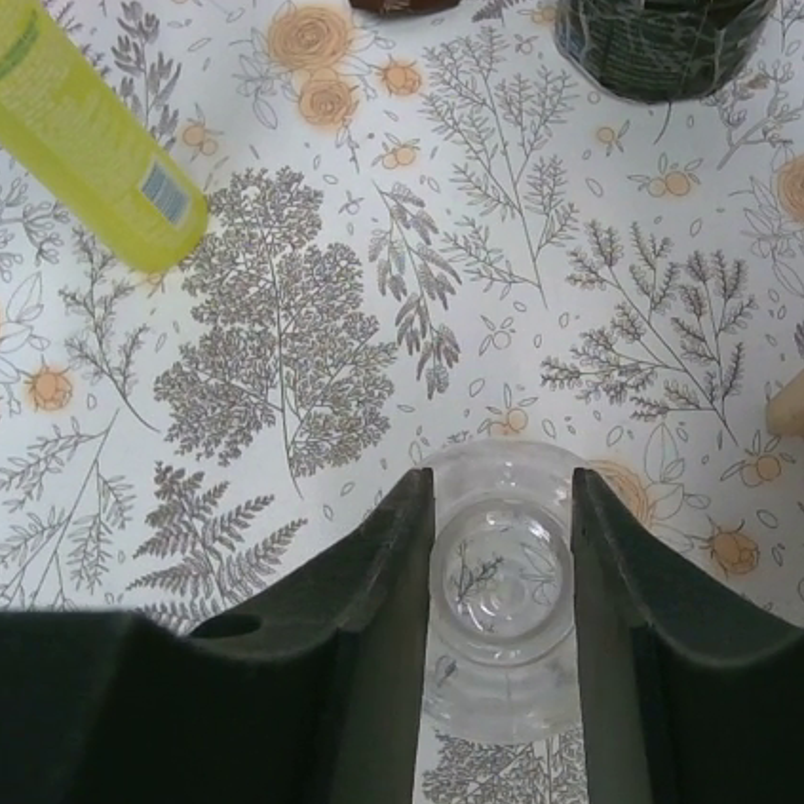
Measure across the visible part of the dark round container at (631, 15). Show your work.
Real span ≈ 9.5 cm
Opposite edges: (557, 15), (766, 15)
Span in the image = 766 − 557 = 209 px
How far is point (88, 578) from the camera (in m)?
0.306
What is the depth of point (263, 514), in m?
0.312
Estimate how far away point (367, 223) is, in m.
0.350
